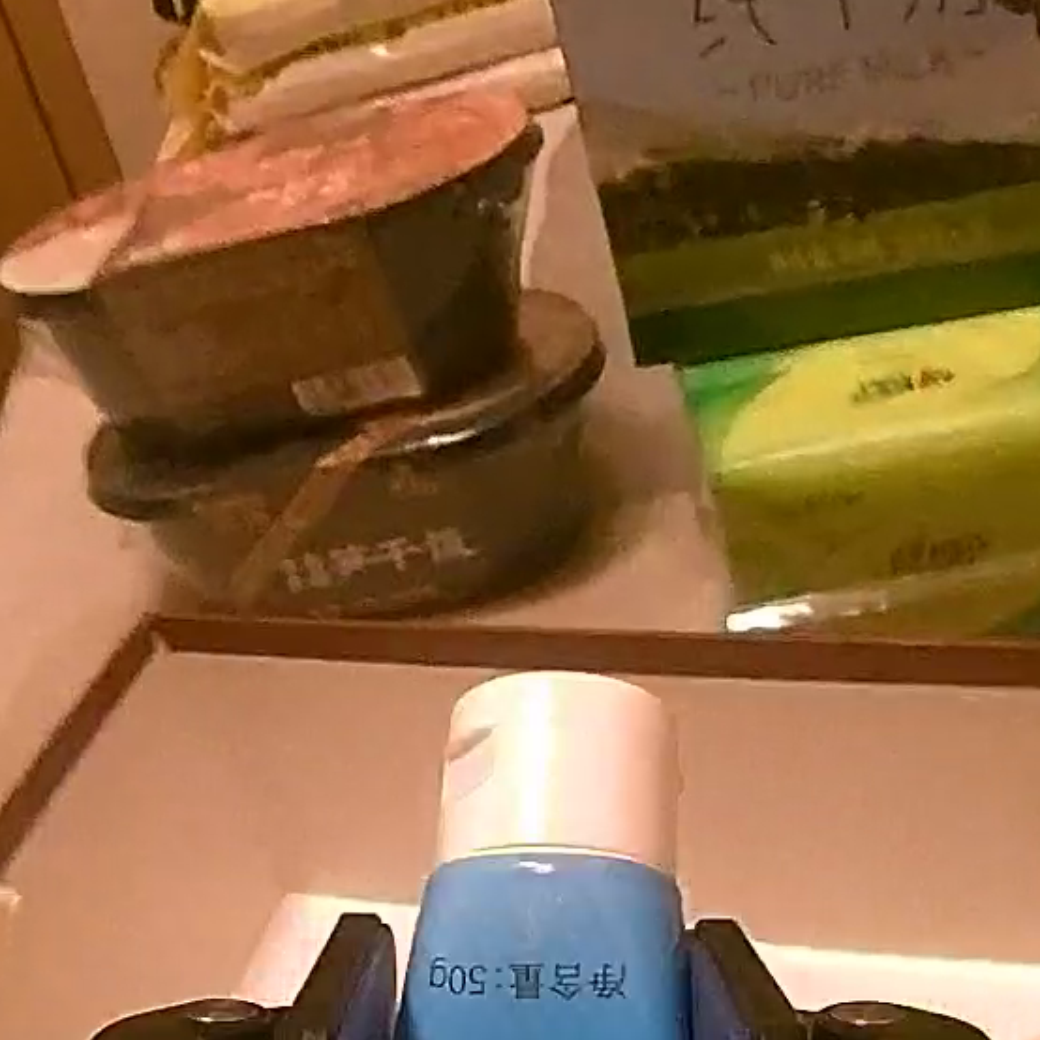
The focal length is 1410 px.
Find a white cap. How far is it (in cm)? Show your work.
Position in the image: (556, 761)
Edge pixels: (446, 763), (676, 775)
Apparent size = sqrt((676 - 446)**2 + (775 - 763)**2) = 230 px
Real size ~ 2.4 cm
Distance from the camera = focal length * real size / apparent size = 1410 * 2.4 / 230 = 14.7 cm
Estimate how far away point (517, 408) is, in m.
0.498
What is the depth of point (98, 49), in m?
1.548
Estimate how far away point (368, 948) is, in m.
0.125
